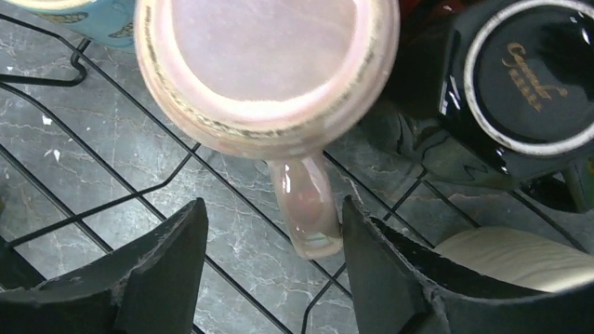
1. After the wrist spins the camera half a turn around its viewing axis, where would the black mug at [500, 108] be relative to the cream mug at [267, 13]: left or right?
left
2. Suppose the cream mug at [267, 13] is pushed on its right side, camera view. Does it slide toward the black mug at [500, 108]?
no
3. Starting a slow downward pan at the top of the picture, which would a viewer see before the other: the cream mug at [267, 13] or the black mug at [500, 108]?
the cream mug
